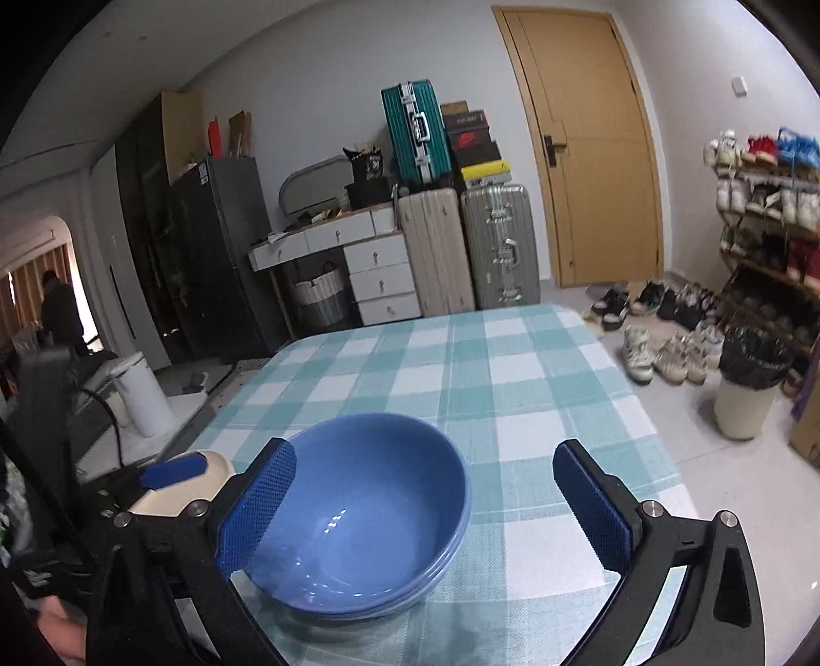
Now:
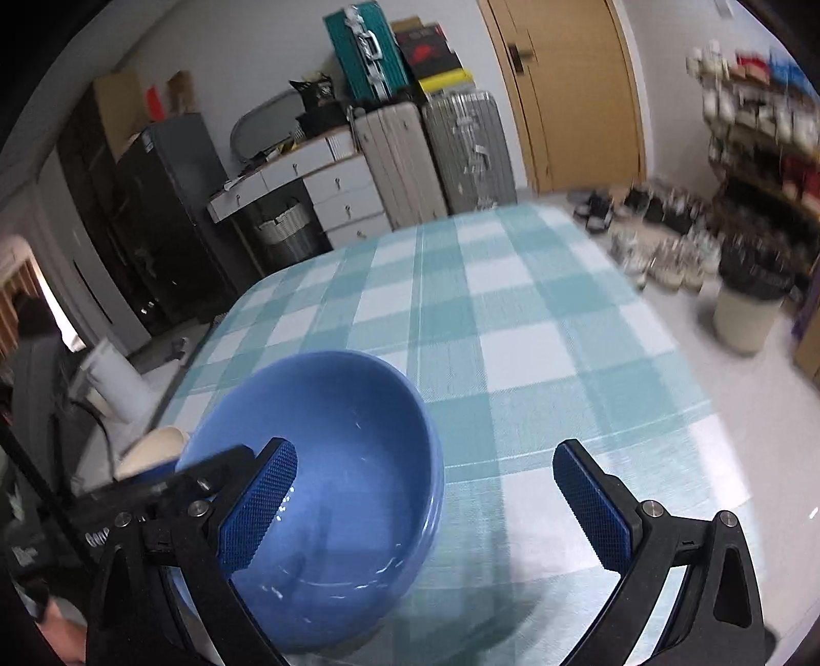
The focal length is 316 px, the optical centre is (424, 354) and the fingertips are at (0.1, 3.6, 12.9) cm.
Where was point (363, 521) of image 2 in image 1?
[393, 545]
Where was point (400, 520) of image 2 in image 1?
[424, 544]
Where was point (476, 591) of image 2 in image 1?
[479, 606]
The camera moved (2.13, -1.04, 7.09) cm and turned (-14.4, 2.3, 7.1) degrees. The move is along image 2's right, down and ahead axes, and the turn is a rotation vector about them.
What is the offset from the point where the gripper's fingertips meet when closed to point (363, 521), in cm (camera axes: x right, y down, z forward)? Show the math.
Same point in image 1: (393, 545)
Lens distortion: too large to triangulate
Estimated depth ≈ 18.4 cm
Right of the camera ≈ -4.0 cm
Down from the camera ≈ 10.9 cm
From the fingertips = (right, down, depth) − fingertips = (-4.0, 10.9, 18.4) − (0.1, 3.6, 12.9) = (-4.1, 7.3, 5.5) cm
Would closing now pinch that exact spot? no
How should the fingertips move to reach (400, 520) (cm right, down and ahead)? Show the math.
Same point in image 1: (424, 544)
Lens distortion: too large to triangulate
Estimated depth ≈ 17.8 cm
Right of the camera ≈ -1.5 cm
Down from the camera ≈ 10.4 cm
From the fingertips = (right, down, depth) − fingertips = (-1.5, 10.4, 17.8) − (0.1, 3.6, 12.9) = (-1.6, 6.8, 4.9) cm
Would closing now pinch that exact spot? no
